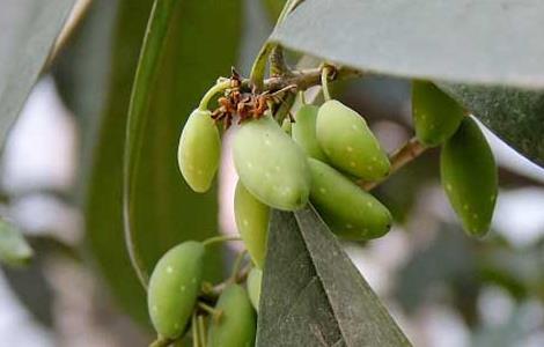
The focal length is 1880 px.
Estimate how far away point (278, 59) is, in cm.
30.1
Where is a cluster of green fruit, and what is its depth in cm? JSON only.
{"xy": [294, 170], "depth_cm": 28.1}
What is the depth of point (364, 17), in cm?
25.6
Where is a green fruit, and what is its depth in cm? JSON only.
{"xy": [470, 177], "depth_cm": 31.8}
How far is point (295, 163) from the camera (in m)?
0.28
